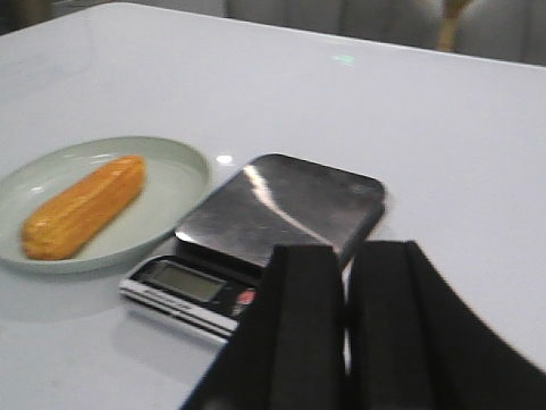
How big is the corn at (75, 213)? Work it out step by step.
Physical span ~ 13.0 cm
Opposite edges: (28, 256), (140, 156)
Span in the image = sqrt((140 - 28)**2 + (256 - 156)**2) = 150 px
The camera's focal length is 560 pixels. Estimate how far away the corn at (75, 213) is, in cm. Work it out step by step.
Distance from the camera = focal length * physical span / span in the image = 560 * 13.0 / 150 = 48.5 cm
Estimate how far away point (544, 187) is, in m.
0.556
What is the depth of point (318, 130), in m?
0.664
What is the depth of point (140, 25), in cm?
102.4
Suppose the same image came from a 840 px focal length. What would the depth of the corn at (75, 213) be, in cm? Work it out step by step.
Distance from the camera = focal length * physical span / span in the image = 840 * 13.0 / 150 = 72.8 cm
